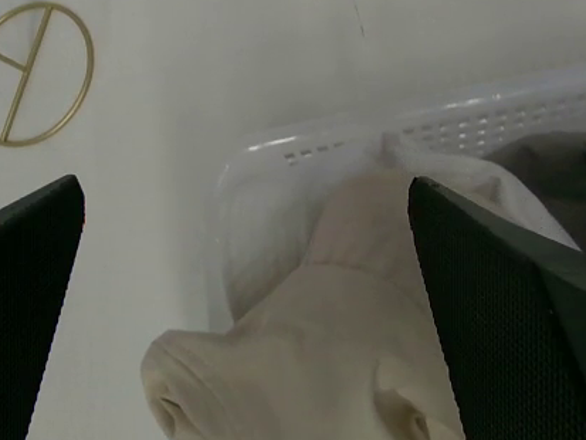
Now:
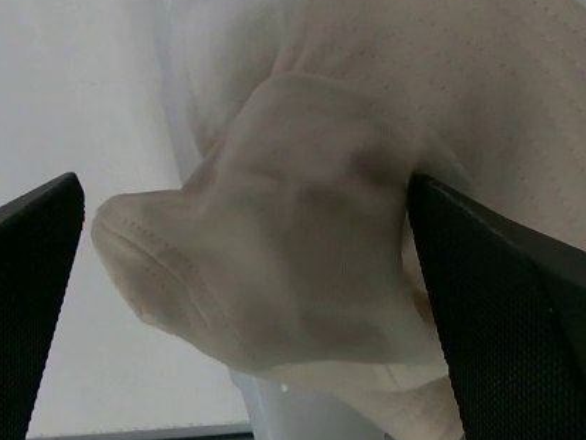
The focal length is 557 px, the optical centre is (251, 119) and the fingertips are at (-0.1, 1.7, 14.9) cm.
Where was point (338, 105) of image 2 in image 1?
[359, 290]
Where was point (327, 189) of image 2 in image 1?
[348, 352]
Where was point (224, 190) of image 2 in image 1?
[265, 340]
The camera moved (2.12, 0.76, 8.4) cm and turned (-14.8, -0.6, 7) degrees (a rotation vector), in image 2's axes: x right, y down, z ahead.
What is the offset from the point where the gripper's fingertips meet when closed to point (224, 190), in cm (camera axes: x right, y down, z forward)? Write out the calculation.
Same point in image 1: (265, 340)
Lens distortion: small
With the camera's turn undone = (265, 340) rotated by (14.8, 0.6, -7) degrees = (286, 183)
Disparity in x = 286 - 224 = 62 px
Pixels from centre = 286 - 251 = 35 px
Depth = (focal length * move right - pixels from centre * move ahead) / disparity = (557 * 2.12 - 35 * 8.4) / 62 = (1180.84 - 294) / 62 = 886.84 / 62 = 14.3 cm
Right of the camera = (x - centre x) * depth / focal length = (224 - 251) * 14.3 / 557 = -0.7 cm
Down from the camera = (y - centre y) * depth / focal length = (190 - 119) * 14.3 / 557 = 1.8 cm
From the fingertips = (right, down, depth) - fingertips = (-0.7, 1.8, 14.3) - (-0.1, 1.7, 14.9) = (-0.6, 0.1, -0.6) cm
Would closing now pinch that exact spot? yes
